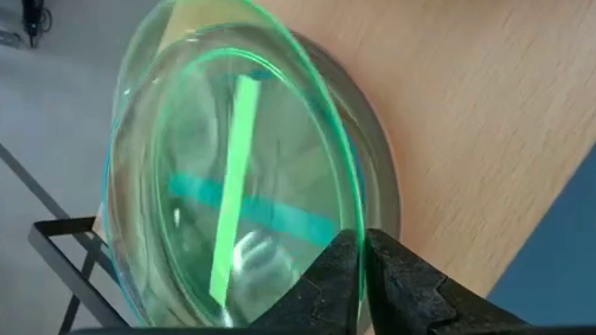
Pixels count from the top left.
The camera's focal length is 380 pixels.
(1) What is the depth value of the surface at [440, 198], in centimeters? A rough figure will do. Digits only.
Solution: 14
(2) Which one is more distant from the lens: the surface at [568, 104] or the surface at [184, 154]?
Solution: surface at [184, 154]
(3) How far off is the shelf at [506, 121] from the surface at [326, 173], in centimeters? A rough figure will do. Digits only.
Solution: 7
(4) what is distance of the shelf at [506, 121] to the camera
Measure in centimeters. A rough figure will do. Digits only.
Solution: 13
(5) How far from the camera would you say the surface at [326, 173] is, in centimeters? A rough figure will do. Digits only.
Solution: 15
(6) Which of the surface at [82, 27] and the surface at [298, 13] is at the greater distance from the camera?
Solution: surface at [82, 27]
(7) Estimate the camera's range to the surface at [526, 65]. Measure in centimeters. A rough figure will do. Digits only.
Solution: 13
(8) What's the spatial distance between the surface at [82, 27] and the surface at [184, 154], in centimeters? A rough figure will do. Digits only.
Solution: 201
